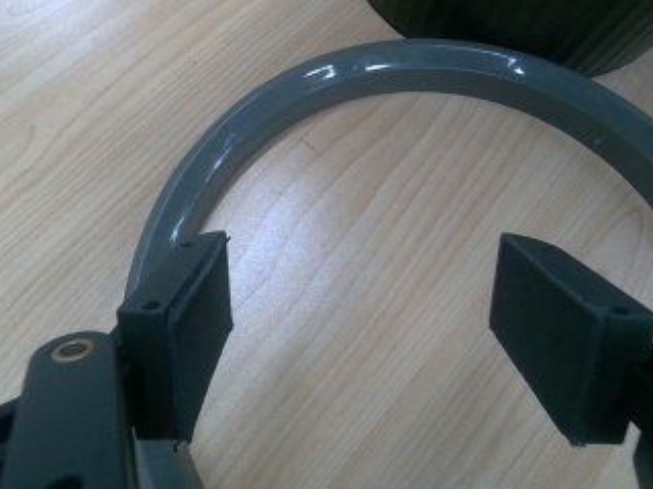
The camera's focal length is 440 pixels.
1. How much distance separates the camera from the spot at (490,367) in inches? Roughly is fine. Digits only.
7
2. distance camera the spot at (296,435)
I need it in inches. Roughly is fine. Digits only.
6
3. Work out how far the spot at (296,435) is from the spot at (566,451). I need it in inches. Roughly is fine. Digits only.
4
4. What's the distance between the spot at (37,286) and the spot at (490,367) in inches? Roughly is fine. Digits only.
7
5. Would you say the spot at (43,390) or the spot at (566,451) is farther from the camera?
spot at (566,451)
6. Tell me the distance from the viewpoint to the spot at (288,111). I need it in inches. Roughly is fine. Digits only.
8
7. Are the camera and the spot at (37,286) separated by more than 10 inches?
nope
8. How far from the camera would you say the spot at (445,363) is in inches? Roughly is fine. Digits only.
7
